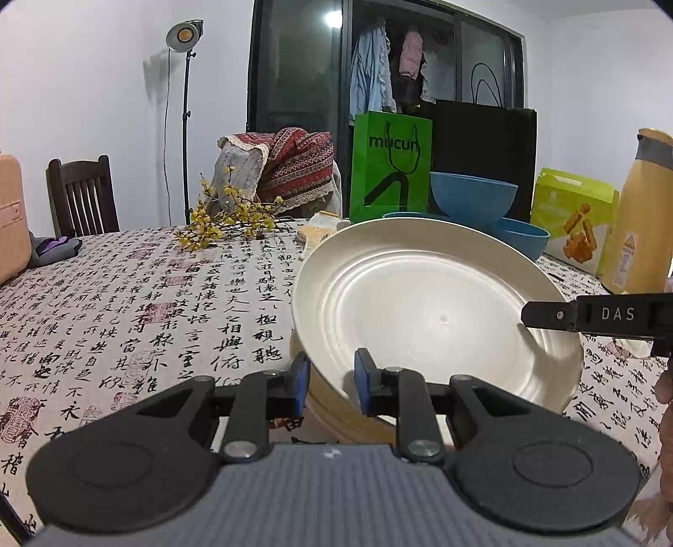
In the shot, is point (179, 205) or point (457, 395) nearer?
point (457, 395)

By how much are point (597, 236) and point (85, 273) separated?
37.94 inches

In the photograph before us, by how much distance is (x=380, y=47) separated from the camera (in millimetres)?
2261

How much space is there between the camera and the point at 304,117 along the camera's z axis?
1993mm

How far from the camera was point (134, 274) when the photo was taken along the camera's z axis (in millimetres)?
414

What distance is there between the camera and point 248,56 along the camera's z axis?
1620mm

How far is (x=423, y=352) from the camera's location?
0.18 meters

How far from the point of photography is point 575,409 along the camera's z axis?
0.605ft

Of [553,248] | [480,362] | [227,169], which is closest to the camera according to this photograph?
[480,362]

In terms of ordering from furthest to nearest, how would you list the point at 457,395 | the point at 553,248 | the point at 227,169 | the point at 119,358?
the point at 227,169 > the point at 553,248 > the point at 119,358 > the point at 457,395

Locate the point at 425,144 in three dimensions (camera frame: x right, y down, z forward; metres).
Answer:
(0.220, -0.325, 0.681)

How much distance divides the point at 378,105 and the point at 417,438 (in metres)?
2.93

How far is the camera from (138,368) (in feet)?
0.73

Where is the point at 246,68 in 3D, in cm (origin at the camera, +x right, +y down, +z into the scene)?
(-56.5, -137.5, 165.1)

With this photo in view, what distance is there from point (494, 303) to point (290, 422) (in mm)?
168

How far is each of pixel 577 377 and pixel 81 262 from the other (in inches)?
28.03

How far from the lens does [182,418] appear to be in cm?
6.6

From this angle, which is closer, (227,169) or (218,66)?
(227,169)

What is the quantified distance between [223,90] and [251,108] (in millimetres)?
248

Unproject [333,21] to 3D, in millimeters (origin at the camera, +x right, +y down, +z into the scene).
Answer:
(-2, -1882, 1714)

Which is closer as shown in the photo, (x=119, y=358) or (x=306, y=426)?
(x=306, y=426)

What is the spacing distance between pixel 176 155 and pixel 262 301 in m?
1.68

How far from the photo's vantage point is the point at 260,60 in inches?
67.27
